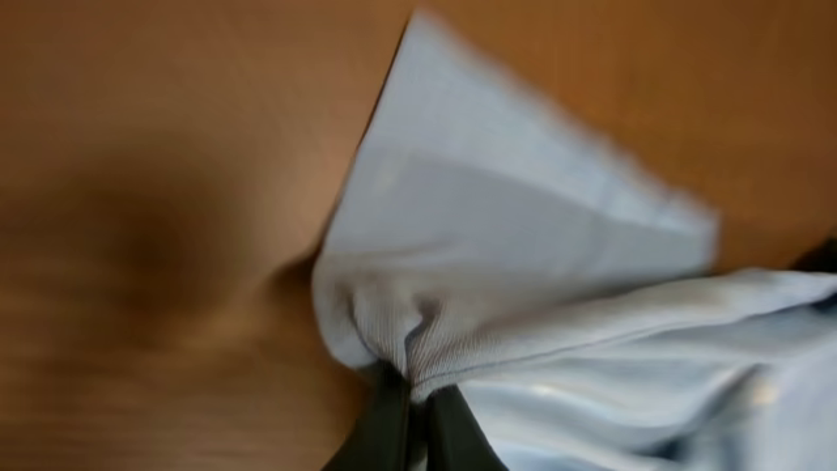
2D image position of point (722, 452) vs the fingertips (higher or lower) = lower
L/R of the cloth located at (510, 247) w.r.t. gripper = right
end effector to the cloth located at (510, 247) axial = 8.6 cm
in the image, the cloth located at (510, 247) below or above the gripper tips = above
